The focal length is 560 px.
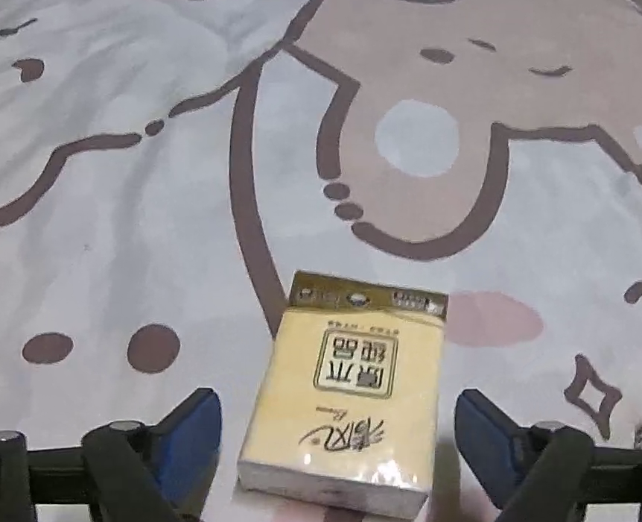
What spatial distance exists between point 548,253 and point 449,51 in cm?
18.1

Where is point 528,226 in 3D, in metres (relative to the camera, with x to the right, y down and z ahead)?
(0.096, -0.016, 0.246)

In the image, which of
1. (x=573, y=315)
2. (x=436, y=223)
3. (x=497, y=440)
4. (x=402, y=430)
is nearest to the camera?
(x=497, y=440)

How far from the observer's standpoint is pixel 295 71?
1.055ft

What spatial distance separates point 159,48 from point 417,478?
1.037 feet

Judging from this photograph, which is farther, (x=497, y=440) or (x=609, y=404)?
(x=609, y=404)

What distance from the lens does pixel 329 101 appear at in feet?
0.989

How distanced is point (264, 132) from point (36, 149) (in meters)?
0.125

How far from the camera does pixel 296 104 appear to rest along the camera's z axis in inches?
11.76

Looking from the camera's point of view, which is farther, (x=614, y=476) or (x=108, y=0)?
(x=108, y=0)

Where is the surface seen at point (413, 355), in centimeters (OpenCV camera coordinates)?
(2.8, 2.9, 16.7)

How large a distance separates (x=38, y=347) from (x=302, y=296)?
10.3cm

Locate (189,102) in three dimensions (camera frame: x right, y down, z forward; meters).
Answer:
(-0.074, -0.089, 0.298)

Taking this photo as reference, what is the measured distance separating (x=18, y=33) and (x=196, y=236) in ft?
0.893

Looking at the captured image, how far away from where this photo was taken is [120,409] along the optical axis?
17.5 cm

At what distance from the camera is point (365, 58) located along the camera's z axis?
0.335m

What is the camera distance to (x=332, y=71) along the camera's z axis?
1.059ft

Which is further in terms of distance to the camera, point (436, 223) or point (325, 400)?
point (436, 223)

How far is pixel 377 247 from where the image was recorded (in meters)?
0.231

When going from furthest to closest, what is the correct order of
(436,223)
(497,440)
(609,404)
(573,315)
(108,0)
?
(108,0) → (436,223) → (573,315) → (609,404) → (497,440)

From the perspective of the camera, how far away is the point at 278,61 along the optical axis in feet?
1.080

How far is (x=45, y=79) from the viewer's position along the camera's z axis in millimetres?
316

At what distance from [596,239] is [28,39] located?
0.397 meters
